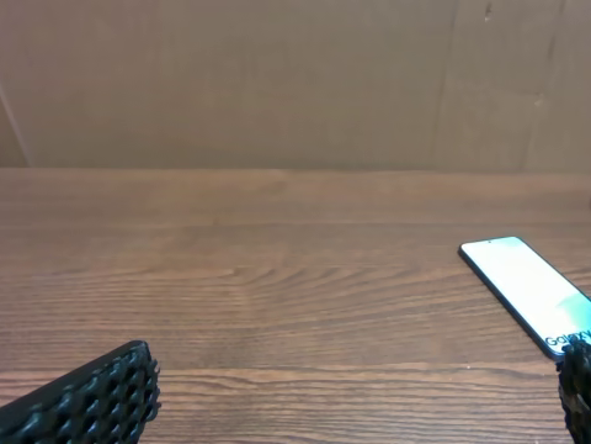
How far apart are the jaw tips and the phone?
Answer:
31.1 cm
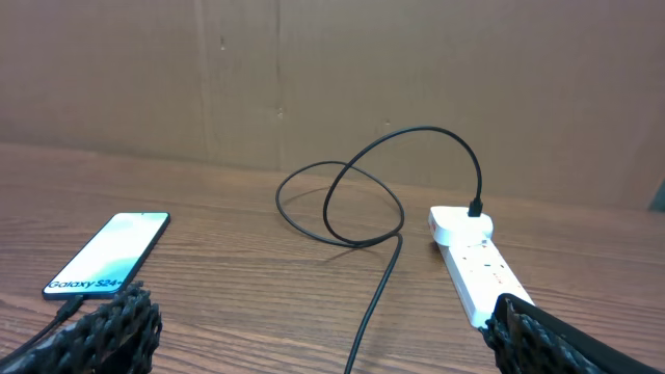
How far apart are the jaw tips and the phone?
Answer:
36.6 cm
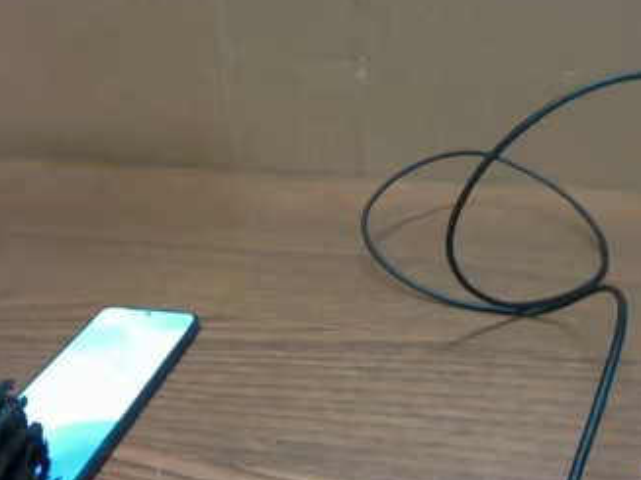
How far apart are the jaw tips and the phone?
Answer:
32.6 cm
